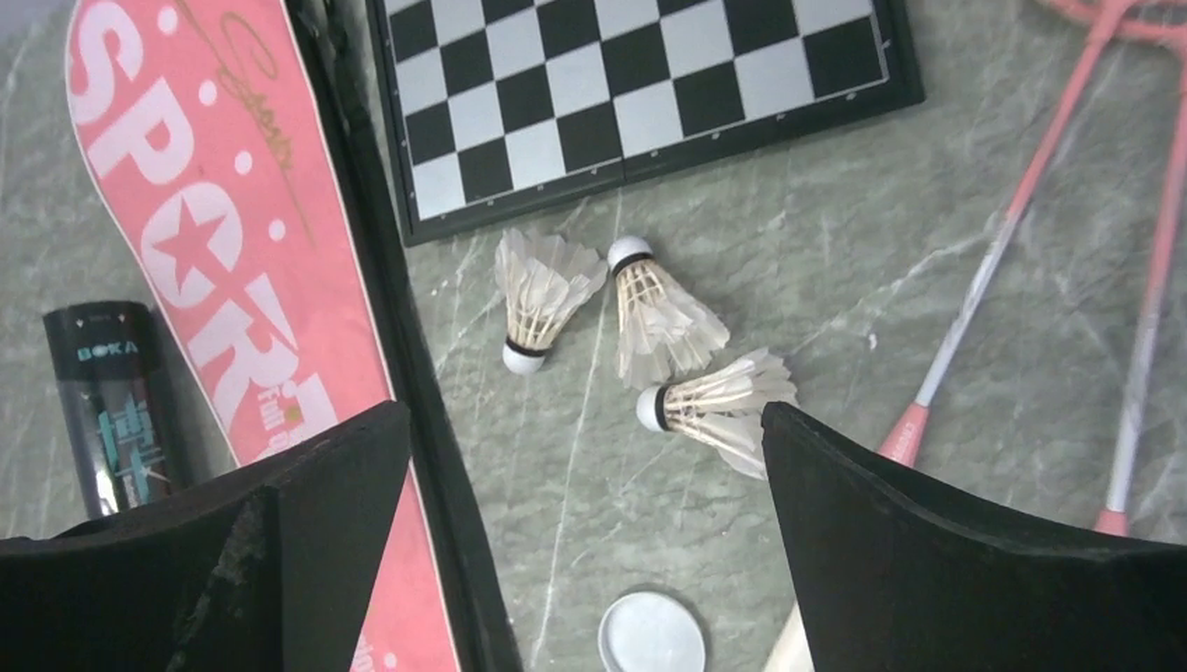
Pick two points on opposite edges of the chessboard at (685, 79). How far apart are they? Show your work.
Physical size: about 31.9 cm
Opposite edges: (386, 123), (913, 46)
Size in pixels = sqrt((913 - 386)^2 + (123 - 46)^2) = 533 px
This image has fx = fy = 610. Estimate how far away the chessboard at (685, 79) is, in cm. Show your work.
Distance from the camera = focal length * physical size / size in pixels = 610 * 31.9 / 533 = 36.5 cm
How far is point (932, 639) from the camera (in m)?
0.070
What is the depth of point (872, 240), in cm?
32.7
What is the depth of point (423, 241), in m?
0.399
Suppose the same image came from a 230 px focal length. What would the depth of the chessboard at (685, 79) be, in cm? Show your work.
Distance from the camera = focal length * physical size / size in pixels = 230 * 31.9 / 533 = 13.8 cm
